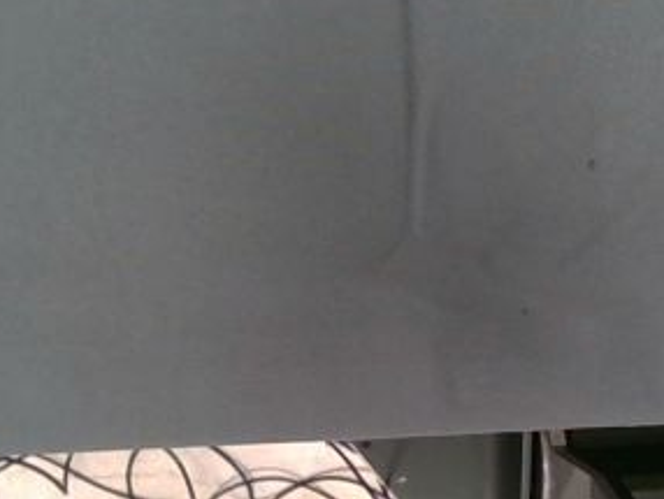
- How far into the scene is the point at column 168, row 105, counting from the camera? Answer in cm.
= 23.0
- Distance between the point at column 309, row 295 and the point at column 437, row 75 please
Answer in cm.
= 6.7
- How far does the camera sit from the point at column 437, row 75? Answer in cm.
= 22.6
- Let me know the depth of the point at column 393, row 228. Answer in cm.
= 24.1
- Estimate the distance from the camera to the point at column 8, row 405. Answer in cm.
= 26.2
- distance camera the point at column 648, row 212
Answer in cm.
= 23.7
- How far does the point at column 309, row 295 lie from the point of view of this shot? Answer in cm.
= 24.8
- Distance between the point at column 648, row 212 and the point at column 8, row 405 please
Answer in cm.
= 18.6
